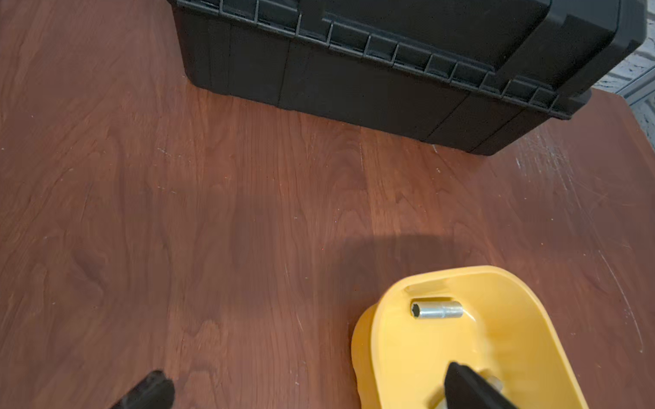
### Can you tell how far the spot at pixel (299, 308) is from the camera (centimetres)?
~25 centimetres.

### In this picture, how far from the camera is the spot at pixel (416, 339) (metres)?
~0.27 metres.

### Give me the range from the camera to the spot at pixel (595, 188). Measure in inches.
~18 inches.

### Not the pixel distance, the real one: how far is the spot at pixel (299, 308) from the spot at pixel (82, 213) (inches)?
~7 inches.

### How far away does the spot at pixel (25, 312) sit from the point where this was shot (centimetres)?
~18 centimetres.

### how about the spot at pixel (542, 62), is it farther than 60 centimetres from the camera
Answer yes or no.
No.

